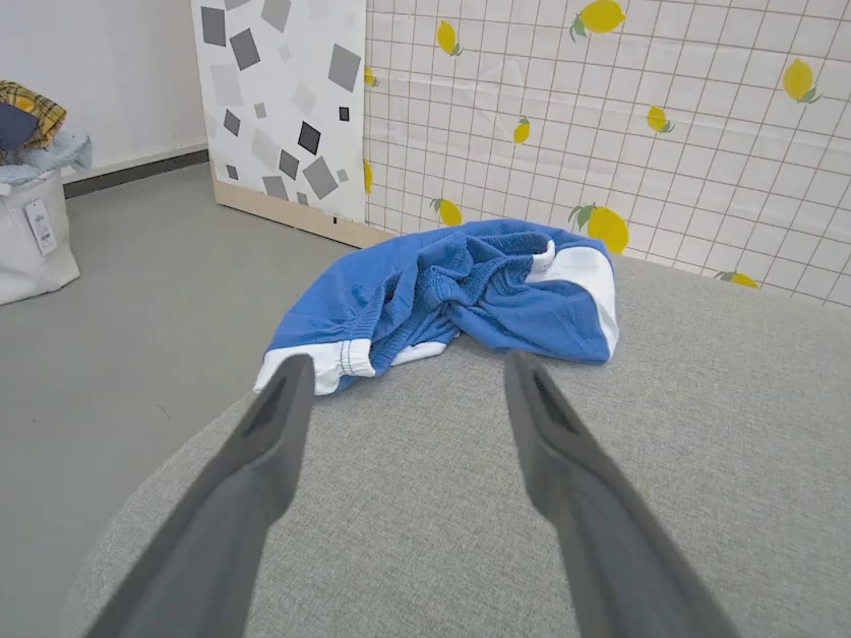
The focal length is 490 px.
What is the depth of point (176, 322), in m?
1.029
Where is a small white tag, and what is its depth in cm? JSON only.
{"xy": [37, 210], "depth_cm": 102.9}
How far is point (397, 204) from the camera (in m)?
1.171
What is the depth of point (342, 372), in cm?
29.9
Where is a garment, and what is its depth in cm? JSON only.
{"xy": [501, 278], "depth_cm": 34.3}
